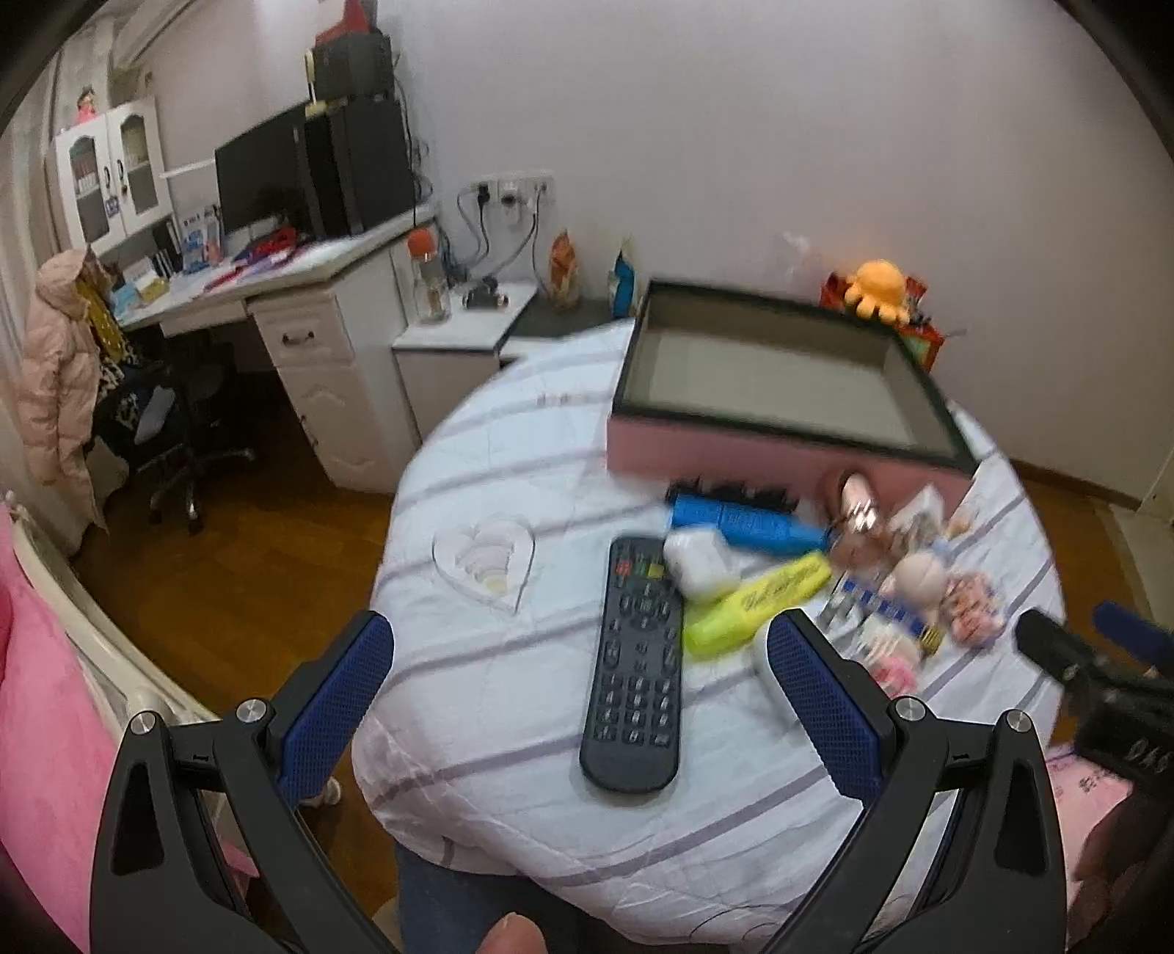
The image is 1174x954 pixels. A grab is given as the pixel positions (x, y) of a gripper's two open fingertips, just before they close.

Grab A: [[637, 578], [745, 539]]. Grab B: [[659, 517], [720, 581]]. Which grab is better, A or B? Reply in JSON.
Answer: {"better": "A", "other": "slips"}

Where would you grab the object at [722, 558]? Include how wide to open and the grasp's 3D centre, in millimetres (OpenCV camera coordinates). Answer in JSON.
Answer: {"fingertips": [[635, 591], [743, 529]], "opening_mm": 81, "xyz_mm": [66, 43, 246]}

